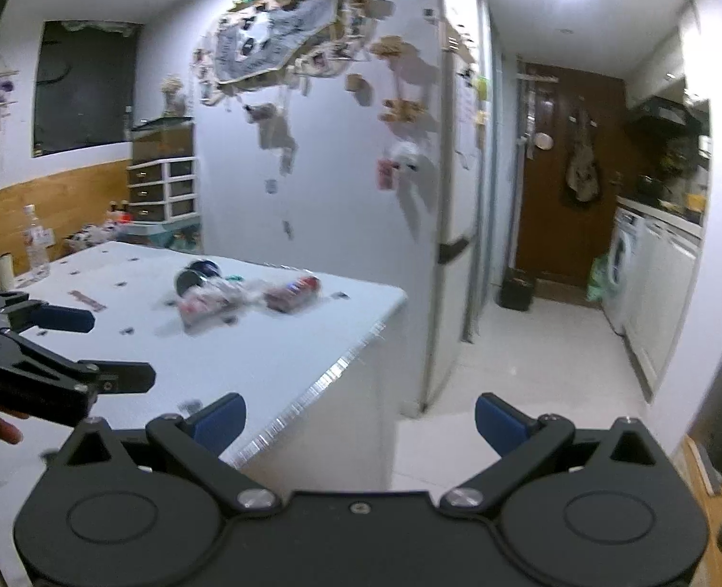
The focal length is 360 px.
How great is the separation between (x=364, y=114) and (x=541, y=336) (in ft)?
5.51

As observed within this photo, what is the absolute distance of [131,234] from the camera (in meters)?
1.38

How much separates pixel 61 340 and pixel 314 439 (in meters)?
0.46

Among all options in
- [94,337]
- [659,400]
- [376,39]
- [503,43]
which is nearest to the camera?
[94,337]

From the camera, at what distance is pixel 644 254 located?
1608mm

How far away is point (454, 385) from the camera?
1570mm

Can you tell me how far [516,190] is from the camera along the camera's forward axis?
8.667ft

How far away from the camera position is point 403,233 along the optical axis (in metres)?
1.15

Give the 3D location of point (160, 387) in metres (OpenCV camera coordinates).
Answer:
(-0.231, 0.105, 0.350)

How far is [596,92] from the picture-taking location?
2119 mm

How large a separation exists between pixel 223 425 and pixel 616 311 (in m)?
2.63

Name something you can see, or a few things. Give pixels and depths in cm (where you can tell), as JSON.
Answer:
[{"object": "fridge", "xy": [456, 215], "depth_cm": 115.9}, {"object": "white floor corridor", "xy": [537, 359], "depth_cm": 176.0}, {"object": "bottle", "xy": [33, 244]}, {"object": "clear bag", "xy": [207, 302]}, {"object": "brown door", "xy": [570, 191], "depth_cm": 250.6}, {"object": "red wrapper", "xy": [293, 293], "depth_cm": 55.2}]

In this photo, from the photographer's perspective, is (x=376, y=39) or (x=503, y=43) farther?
(x=503, y=43)

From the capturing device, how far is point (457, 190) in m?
1.12

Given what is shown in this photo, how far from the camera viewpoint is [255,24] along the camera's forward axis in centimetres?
109.1

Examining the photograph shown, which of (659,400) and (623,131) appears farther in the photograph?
(623,131)

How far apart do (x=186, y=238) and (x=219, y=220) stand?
0.19m

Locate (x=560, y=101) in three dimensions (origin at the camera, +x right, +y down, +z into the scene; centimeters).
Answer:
(164.3, -162.1, 229.6)
